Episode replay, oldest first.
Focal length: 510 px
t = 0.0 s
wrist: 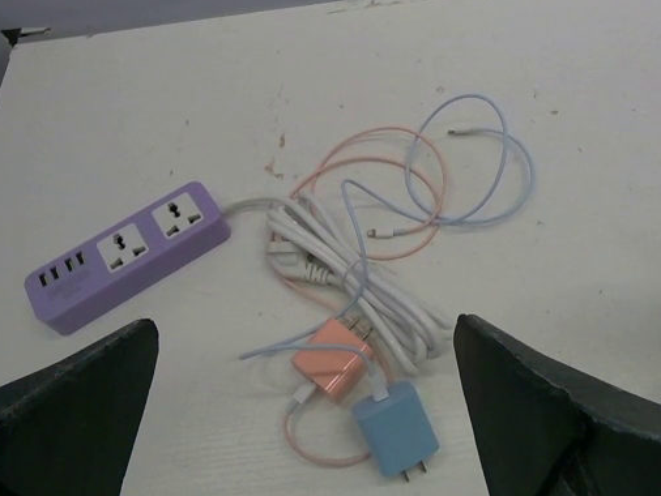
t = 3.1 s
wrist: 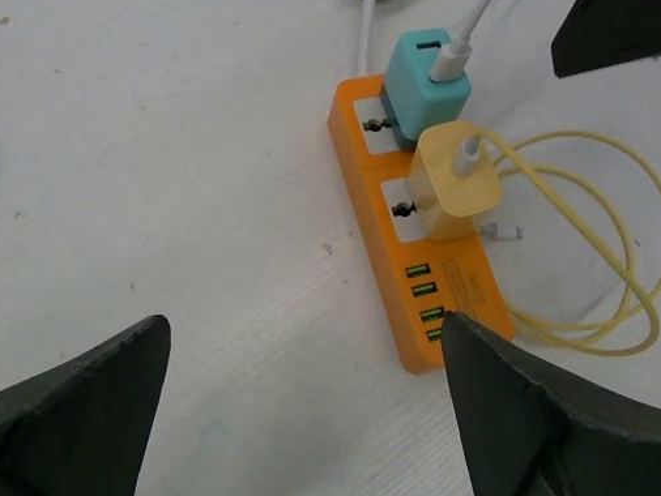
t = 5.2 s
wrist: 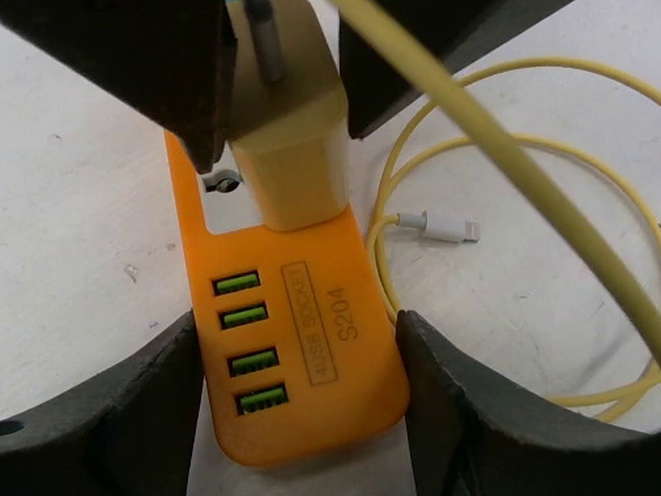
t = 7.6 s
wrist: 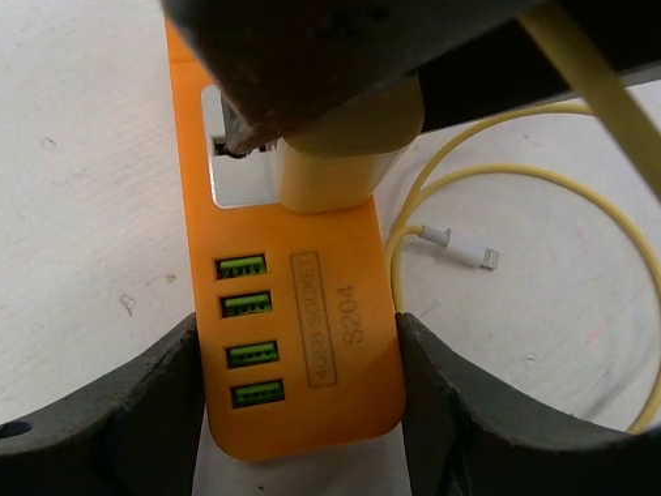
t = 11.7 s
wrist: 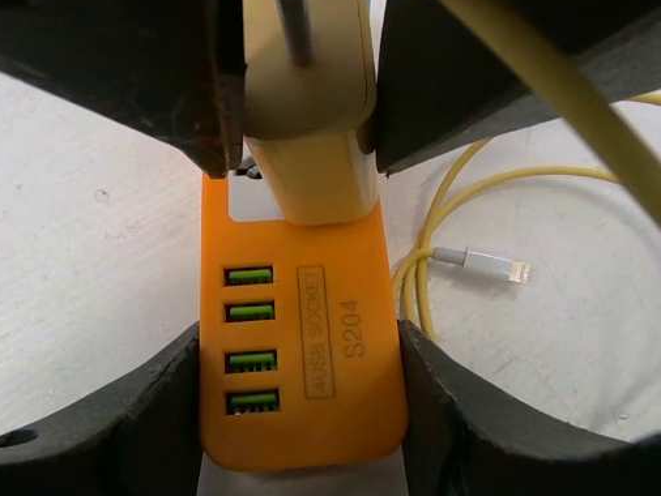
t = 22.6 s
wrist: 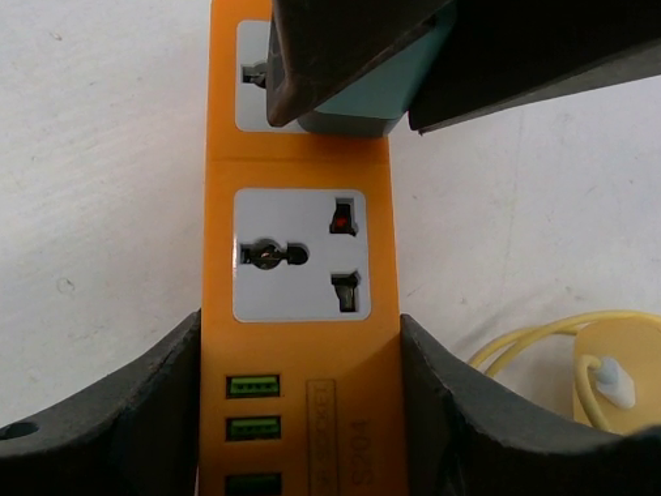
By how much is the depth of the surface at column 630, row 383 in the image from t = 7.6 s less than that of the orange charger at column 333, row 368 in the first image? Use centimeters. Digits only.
18.1
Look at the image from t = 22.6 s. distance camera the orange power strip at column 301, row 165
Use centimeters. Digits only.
13.1
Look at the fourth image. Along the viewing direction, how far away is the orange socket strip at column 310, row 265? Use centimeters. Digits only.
12.5
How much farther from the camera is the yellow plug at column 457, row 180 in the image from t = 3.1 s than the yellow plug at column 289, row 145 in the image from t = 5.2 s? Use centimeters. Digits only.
11.1
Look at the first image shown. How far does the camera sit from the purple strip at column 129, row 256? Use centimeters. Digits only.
39.7
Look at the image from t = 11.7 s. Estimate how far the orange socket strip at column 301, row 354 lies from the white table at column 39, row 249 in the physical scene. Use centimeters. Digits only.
9.9
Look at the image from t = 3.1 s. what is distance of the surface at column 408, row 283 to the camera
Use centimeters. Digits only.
24.0
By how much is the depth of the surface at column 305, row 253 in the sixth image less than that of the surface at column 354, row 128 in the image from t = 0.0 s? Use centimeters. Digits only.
35.3
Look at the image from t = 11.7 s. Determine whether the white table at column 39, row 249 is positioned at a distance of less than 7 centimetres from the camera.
No.
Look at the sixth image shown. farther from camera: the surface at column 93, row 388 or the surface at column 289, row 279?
surface at column 289, row 279
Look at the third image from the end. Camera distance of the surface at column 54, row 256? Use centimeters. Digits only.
16.0
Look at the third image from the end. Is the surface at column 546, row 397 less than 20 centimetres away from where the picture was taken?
Yes.
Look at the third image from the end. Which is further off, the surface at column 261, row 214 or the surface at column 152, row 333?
surface at column 152, row 333
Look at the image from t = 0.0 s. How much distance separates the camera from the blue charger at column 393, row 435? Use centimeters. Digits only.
31.3
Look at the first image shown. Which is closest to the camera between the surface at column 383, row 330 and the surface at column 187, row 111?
surface at column 383, row 330
